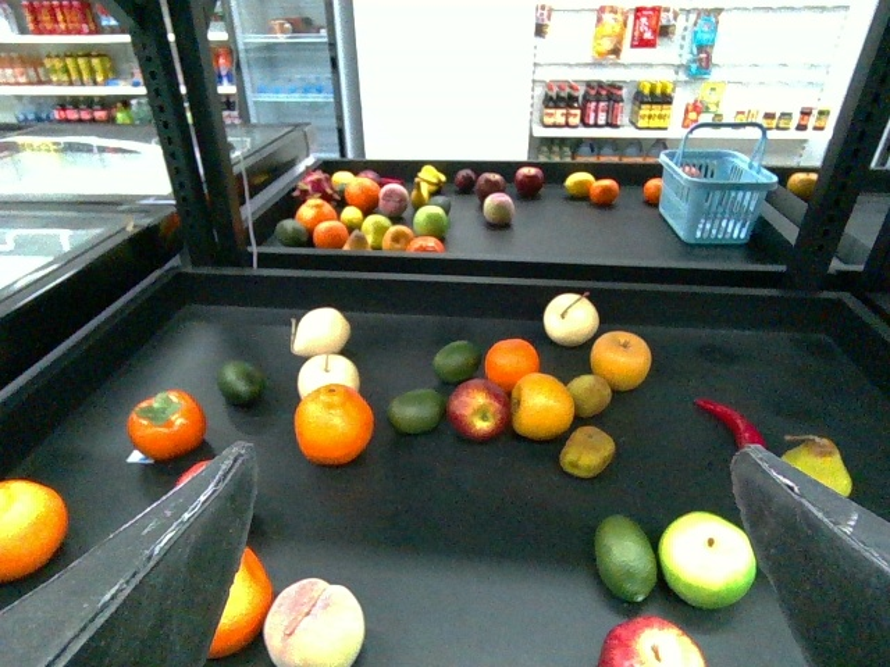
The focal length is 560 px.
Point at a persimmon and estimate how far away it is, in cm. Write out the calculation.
Location: (166, 424)
Endpoints: (151, 396), (181, 454)
Span in pixels = sqrt((181 - 151)^2 + (454 - 396)^2) = 65 px
Real span ≈ 8.1 cm
Distance = focal length * real span / span in pixels = 560 * 8.1 / 65 = 69.8 cm
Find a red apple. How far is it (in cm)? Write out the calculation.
Location: (480, 409)
Endpoints: (465, 382), (493, 437)
Span in pixels = sqrt((493 - 465)^2 + (437 - 382)^2) = 62 px
Real span ≈ 7.9 cm
Distance = focal length * real span / span in pixels = 560 * 7.9 / 62 = 71.4 cm
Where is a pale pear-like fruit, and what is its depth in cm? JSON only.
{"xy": [321, 330], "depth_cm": 86.4}
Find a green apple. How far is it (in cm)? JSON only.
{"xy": [709, 559], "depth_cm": 51.1}
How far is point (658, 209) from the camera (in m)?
1.488
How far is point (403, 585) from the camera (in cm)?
55.3
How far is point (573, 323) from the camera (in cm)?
89.2
